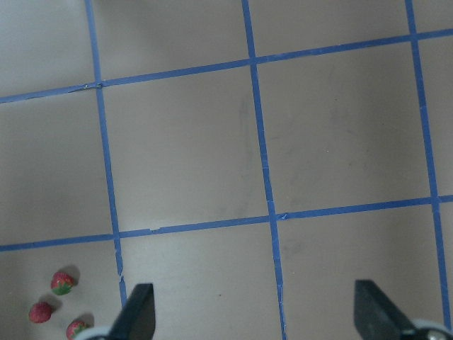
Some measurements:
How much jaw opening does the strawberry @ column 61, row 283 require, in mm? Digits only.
32
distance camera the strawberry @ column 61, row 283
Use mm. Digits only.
500
